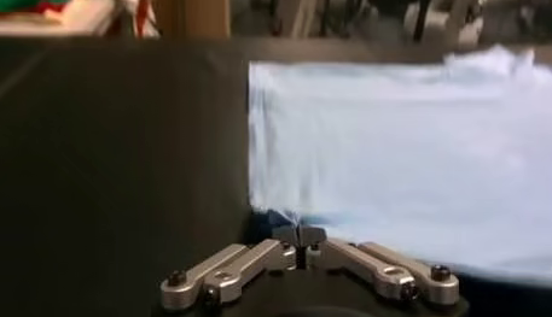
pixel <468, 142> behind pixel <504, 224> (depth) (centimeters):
10.8
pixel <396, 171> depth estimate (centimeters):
40.2
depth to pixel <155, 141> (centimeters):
42.5
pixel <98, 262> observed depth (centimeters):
29.7
